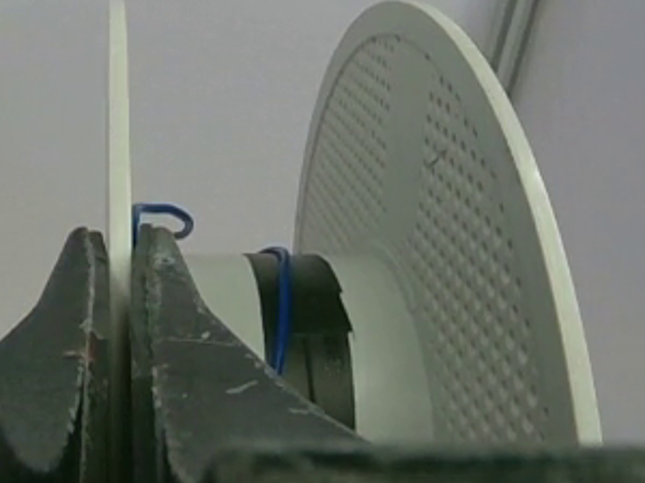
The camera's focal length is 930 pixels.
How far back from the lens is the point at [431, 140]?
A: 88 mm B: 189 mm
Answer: B
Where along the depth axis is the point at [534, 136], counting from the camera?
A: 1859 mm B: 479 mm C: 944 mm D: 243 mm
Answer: C
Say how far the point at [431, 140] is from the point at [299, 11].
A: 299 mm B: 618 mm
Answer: B
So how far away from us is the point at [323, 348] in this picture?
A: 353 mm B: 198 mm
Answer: B
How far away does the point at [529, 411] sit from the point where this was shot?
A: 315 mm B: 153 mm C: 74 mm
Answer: B
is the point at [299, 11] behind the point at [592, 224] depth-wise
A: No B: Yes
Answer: A
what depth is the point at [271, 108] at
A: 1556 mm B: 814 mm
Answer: B
